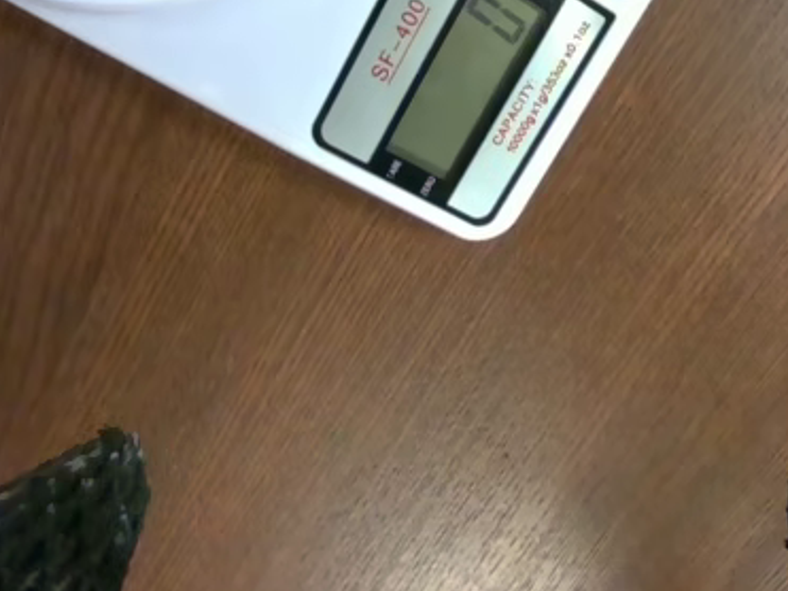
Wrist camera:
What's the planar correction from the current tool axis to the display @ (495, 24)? right by 0.004 m and up by 0.043 m
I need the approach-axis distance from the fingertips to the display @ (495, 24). 0.114 m
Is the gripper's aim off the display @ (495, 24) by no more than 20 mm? nope
